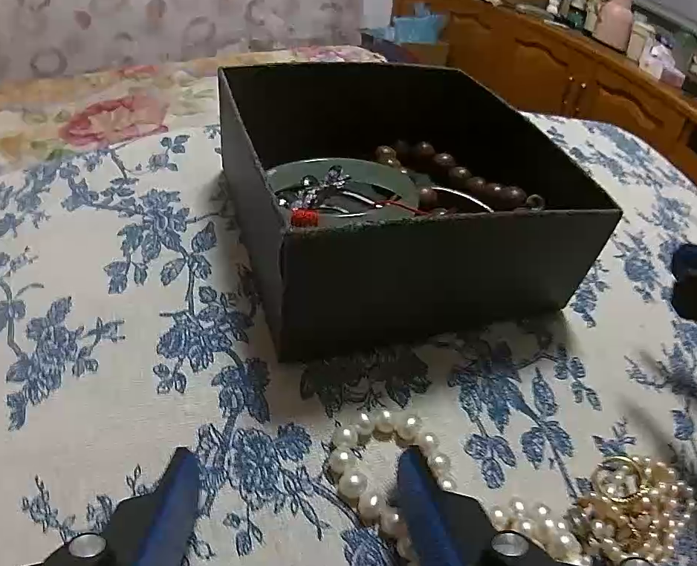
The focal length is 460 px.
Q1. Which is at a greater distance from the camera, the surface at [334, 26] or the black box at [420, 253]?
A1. That would be the surface at [334, 26].

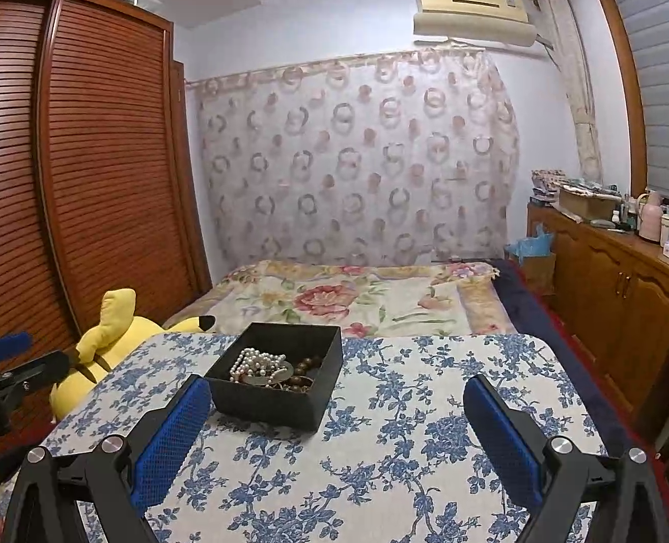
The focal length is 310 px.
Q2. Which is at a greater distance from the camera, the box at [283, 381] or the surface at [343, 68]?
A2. That would be the surface at [343, 68].

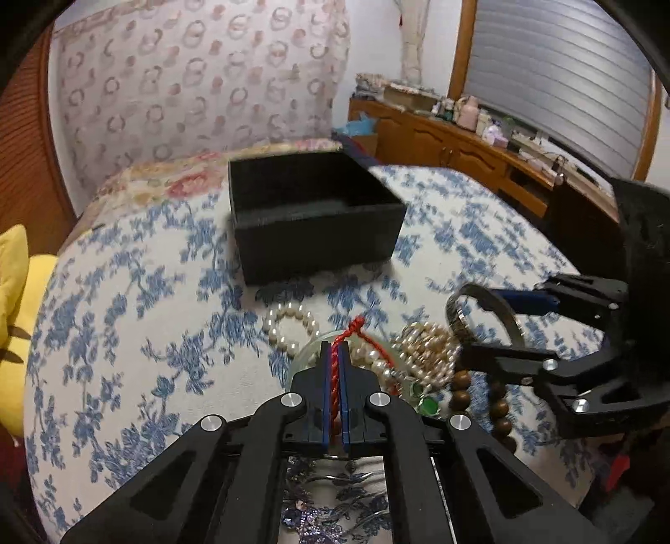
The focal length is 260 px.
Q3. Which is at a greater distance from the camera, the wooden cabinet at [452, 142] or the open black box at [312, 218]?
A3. That would be the wooden cabinet.

